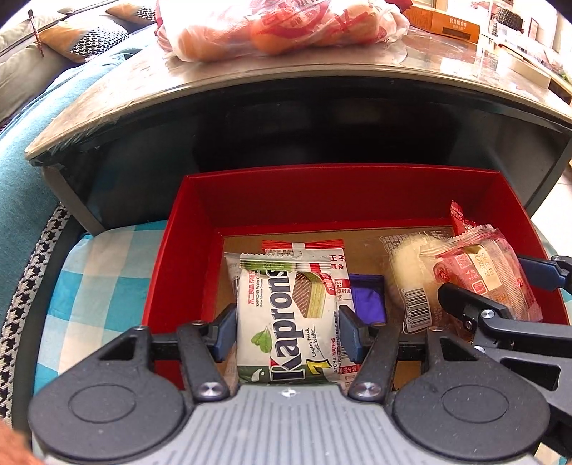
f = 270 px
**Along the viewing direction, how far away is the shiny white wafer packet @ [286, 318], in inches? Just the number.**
5.4

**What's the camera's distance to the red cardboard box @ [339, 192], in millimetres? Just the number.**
210

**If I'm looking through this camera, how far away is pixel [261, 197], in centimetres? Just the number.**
21.4

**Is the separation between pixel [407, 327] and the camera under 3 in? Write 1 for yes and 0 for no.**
0

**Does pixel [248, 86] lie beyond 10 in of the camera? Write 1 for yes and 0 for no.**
0

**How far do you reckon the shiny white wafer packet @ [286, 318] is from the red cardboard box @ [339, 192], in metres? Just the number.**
0.118

